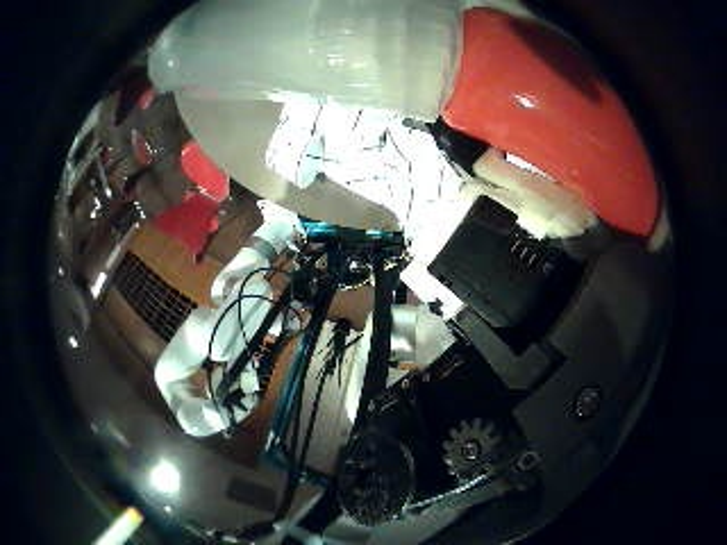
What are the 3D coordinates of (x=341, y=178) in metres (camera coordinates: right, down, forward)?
(-0.037, -0.165, 0.297)

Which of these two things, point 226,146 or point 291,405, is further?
point 291,405

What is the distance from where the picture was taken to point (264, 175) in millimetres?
337

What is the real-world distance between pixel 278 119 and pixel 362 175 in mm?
196

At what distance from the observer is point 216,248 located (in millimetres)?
2266

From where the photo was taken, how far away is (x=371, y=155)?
0.252m

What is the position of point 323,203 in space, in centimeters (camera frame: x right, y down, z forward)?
(-8.4, -14.4, 36.7)

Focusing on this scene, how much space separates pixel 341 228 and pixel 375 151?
0.951ft

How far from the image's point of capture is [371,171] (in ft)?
0.904

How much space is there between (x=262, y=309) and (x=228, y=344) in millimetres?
102

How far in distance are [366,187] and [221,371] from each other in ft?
1.685

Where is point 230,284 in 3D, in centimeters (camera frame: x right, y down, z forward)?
(-29.5, 3.8, 33.3)

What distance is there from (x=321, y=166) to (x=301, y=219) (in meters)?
0.264

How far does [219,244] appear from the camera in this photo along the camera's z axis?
7.036 ft

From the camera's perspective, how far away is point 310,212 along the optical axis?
15.58 inches

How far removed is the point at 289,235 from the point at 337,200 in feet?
0.765

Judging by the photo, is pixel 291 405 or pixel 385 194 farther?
pixel 291 405

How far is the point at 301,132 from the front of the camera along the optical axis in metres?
0.218

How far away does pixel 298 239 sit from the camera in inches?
22.05

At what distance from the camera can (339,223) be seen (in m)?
0.403
